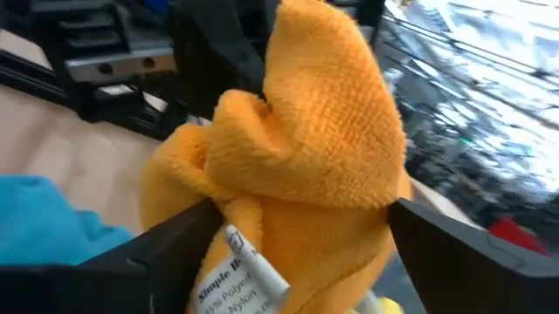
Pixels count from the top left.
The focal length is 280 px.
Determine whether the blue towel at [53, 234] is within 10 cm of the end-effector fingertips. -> no
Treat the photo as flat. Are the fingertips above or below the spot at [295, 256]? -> above
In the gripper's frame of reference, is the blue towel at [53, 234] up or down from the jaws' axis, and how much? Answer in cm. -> 9.9 cm down
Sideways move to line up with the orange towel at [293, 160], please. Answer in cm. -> 0.7 cm to the left
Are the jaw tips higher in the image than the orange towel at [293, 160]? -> no
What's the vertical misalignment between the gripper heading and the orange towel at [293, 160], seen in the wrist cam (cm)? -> 2.5 cm up
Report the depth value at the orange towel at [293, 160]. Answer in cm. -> 8.4 cm
